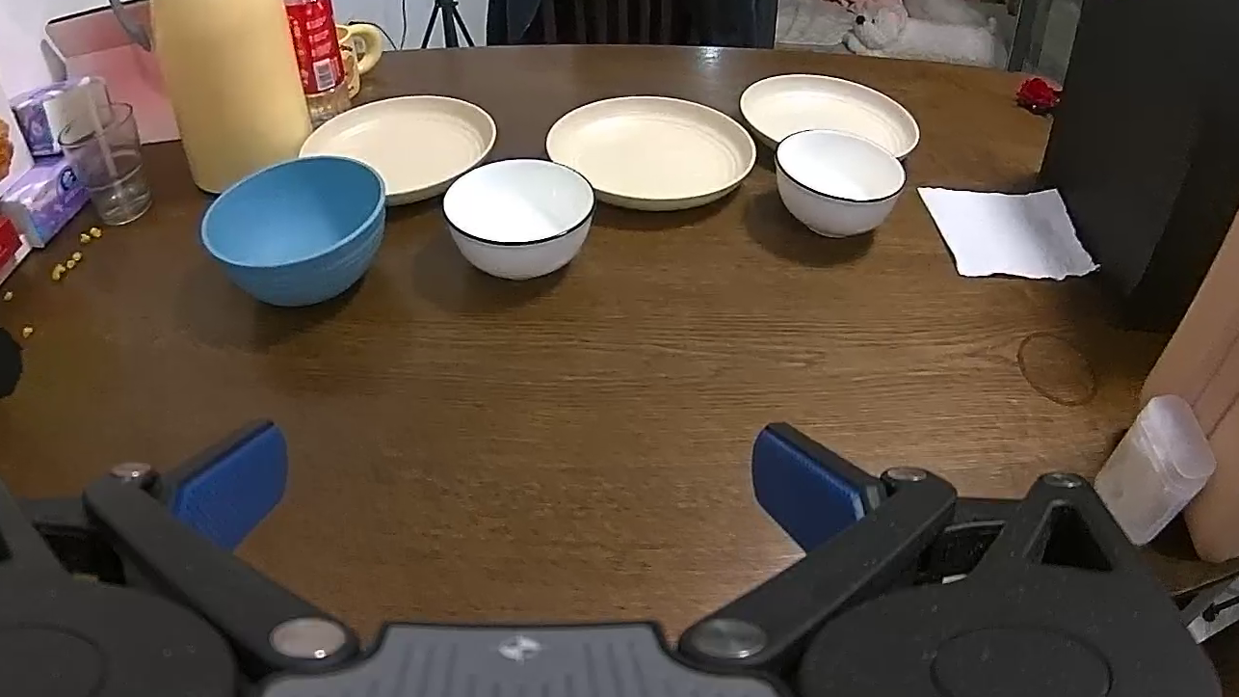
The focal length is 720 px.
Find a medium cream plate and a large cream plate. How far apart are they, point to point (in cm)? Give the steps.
Medium cream plate: at (779, 109), depth ≈ 73.1 cm
Large cream plate: at (645, 152), depth ≈ 68.4 cm
Offset in the image plane ≈ 16.9 cm
Depth offset = 73.1 - 68.4 = 4.7 cm
Total distance = √(offset in the image plane² + depth offset²) = √(16.9² + 4.7²) = 17.5 cm
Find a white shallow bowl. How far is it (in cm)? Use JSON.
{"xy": [517, 218], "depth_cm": 58.1}
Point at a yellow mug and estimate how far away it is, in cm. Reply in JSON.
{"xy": [362, 43], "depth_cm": 87.6}
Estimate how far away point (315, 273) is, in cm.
49.1
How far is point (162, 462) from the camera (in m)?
0.427
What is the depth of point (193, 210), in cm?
66.7
